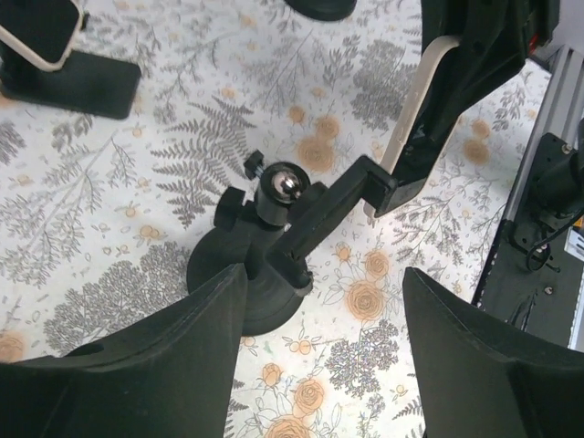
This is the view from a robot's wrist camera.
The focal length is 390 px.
Query: How much does the wrist need to advance for the fingertips to be even with the beige phone located at x=444, y=43 (cm)?
Result: 15.9 centimeters.
Query: Tell me the gap between the fingertips and the black phone stand located at x=89, y=87. I need it in cm.
Result: 38.2 centimeters.
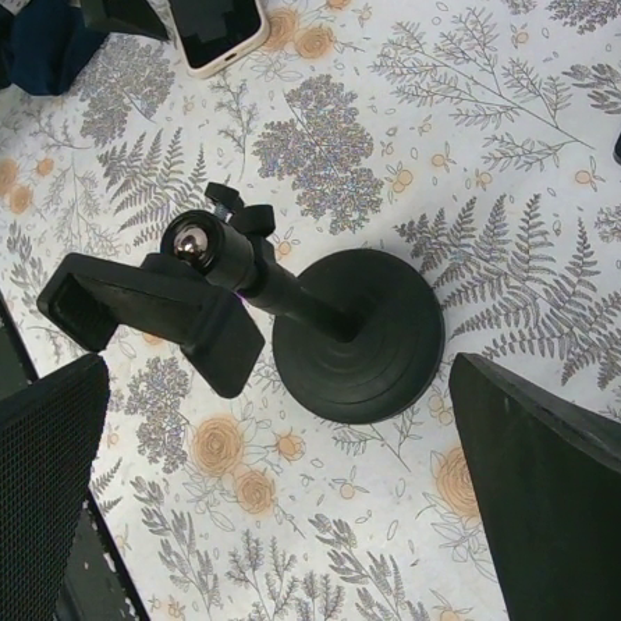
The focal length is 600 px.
Query: How much does the wrist need to advance for the fingertips to be even with the phone located at x=219, y=14 (cm)?
Result: 41.0 centimeters.
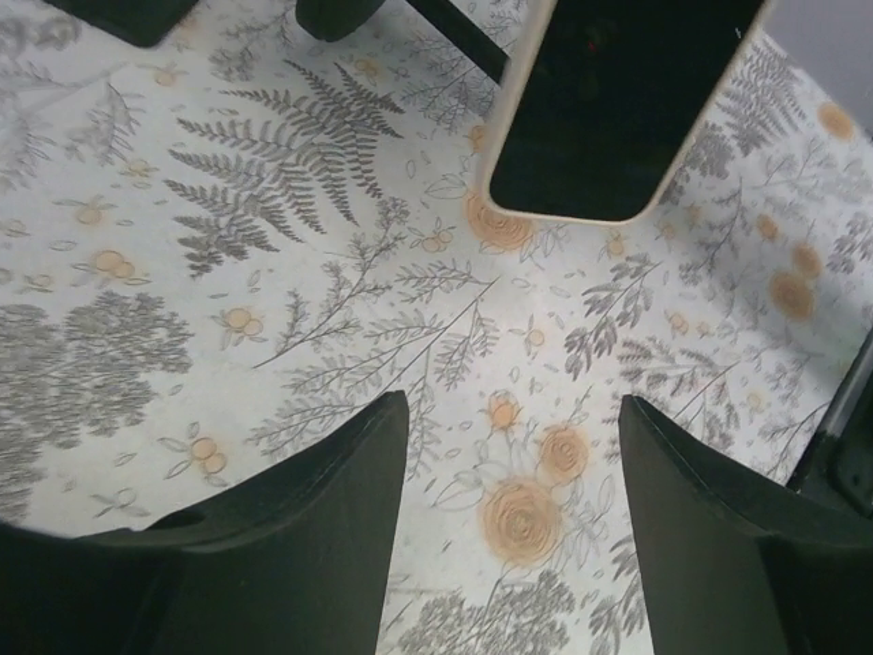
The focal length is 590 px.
Query: How much does the wrist need to advance for the fingertips to be even with the phone located at x=621, y=62 (cm)?
Result: 10.0 centimeters.
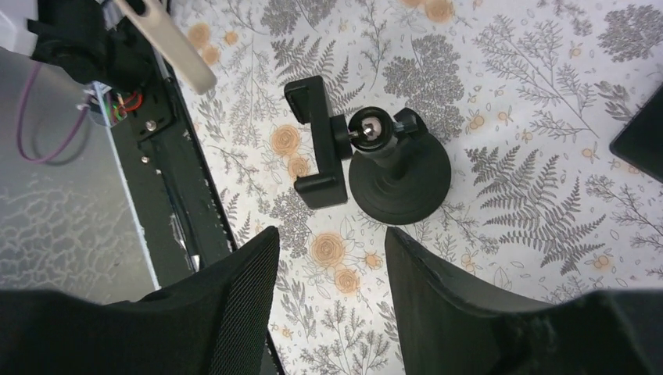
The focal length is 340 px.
Query: How much does the wrist need to advance for the fingertips to be even with the beige phone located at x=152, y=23 (cm)?
Result: 4.8 centimeters.
